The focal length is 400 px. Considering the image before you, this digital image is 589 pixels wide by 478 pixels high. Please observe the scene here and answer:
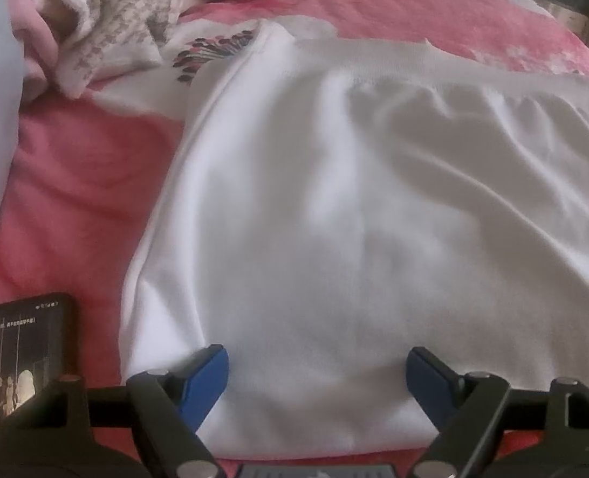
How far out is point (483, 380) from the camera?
0.089m

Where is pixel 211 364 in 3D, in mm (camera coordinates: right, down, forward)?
(-26, 38, 119)

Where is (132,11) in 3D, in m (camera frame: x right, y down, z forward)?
(-0.125, -0.174, 0.253)

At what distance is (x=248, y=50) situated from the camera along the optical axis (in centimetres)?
26.5

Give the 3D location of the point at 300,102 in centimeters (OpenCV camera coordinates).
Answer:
(0.3, -8.5, 24.2)

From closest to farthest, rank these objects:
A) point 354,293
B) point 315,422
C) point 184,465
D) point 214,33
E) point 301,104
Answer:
point 184,465
point 315,422
point 354,293
point 301,104
point 214,33

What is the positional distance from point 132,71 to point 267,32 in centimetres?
11.6

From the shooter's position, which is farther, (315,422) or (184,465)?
(315,422)

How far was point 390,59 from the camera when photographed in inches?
11.29

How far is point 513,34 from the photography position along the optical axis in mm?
387

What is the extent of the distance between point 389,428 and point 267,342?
5.5 centimetres

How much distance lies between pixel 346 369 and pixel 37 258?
166 millimetres

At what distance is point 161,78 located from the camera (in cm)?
28.8

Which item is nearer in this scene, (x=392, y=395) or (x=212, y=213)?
(x=392, y=395)

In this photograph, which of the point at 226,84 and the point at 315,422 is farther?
the point at 226,84

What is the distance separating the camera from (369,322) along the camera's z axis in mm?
150

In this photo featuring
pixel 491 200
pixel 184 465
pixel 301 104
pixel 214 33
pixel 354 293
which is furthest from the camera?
pixel 214 33

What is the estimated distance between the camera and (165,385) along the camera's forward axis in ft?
0.319

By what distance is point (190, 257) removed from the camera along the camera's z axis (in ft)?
0.542

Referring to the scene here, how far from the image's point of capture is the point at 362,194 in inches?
7.45

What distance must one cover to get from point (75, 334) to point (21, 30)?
0.205m

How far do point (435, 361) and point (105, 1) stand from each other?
32.3 centimetres

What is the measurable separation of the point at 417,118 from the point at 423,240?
10.4cm
